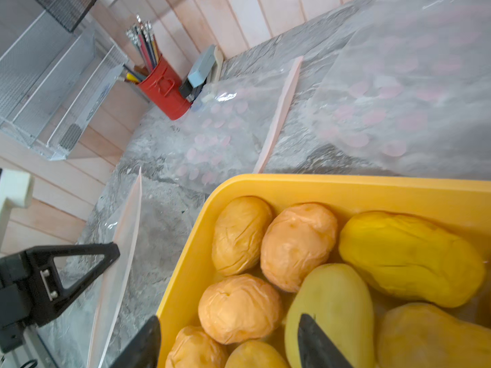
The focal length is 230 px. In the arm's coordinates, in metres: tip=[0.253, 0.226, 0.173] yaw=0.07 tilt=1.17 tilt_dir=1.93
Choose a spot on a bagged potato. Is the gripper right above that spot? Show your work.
Bagged potato: pixel (245, 218)
Where the gripper would land: (332, 353)
Gap right in the image ≈ -0.050 m
Gap up in the image ≈ 0.116 m
Image right, in the arm's axes = (cos(yaw), sin(yaw)) = (cos(0.07), sin(0.07)) = (0.998, 0.070)
Image up, in the arm's axes = (-sin(yaw), cos(yaw)) = (-0.070, 0.998)
Move = gap right × image right + gap up × image up = -0.050 × (0.998, 0.070) + 0.116 × (-0.070, 0.998) = (-0.058, 0.112) m
New position = tip + move = (0.253, 0.226) + (-0.058, 0.112) = (0.195, 0.338) m
Distance to move = √((-0.058)² + 0.112²) = 0.126 m
Lined up (within 0.02 m)? 0.126 ≥ 0.02, so no
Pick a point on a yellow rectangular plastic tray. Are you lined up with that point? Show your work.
Yellow rectangular plastic tray: pixel (461, 205)
Where the gripper would land: (332, 353)
Gap right in the image ≈ 0.116 m
Gap up in the image ≈ 0.072 m
Image right, in the arm's axes = (cos(yaw), sin(yaw)) = (cos(0.07), sin(0.07)) = (0.998, 0.070)
Image up, in the arm's axes = (-sin(yaw), cos(yaw)) = (-0.070, 0.998)
Move = gap right × image right + gap up × image up = 0.116 × (0.998, 0.070) + 0.072 × (-0.070, 0.998) = (0.111, 0.080) m
New position = tip + move = (0.253, 0.226) + (0.111, 0.080) = (0.364, 0.306) m
Distance to move = √(0.111² + 0.080²) = 0.137 m
Lined up (within 0.02 m)? 0.137 ≥ 0.02, so no
